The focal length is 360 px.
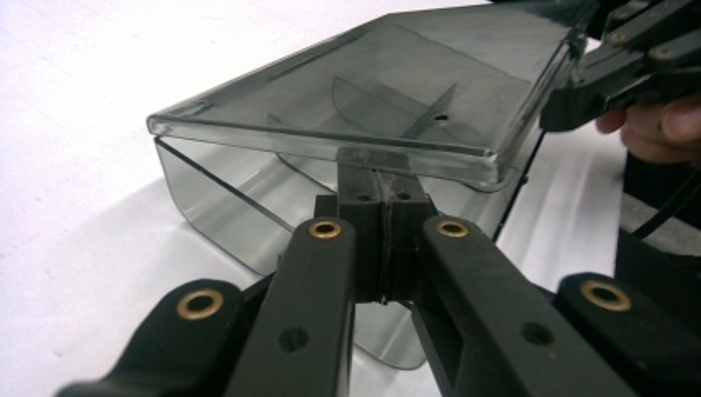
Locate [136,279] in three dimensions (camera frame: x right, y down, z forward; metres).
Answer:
(-0.084, 0.032, 0.140)

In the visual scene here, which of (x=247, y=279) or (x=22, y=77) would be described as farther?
(x=22, y=77)

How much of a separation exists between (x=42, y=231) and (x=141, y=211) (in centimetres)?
3.6

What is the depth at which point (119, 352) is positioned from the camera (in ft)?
0.399

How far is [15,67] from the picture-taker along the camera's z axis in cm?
21.5

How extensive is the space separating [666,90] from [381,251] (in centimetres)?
15.3

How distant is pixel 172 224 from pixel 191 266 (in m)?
0.024

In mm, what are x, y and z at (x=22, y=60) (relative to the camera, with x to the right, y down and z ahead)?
(-202, -85, 221)

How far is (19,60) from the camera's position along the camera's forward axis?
22.0 centimetres

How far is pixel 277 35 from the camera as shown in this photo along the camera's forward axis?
30.6 centimetres

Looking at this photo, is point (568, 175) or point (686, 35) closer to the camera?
point (686, 35)

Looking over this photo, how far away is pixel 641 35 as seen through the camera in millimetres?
152

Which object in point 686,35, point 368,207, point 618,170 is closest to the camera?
point 368,207

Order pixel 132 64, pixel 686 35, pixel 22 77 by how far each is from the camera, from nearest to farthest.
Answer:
pixel 686 35 → pixel 22 77 → pixel 132 64

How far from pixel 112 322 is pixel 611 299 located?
14.8 cm

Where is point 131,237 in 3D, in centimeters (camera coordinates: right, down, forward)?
(-9.3, 1.7, 15.2)

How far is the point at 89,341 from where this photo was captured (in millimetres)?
122

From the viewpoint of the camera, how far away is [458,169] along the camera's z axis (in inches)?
3.76

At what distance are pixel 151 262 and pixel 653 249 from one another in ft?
1.460

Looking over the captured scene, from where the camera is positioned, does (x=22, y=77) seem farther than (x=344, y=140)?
Yes

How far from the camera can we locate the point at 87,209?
0.516 ft

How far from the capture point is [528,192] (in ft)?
0.734

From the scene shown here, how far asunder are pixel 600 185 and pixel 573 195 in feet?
0.100
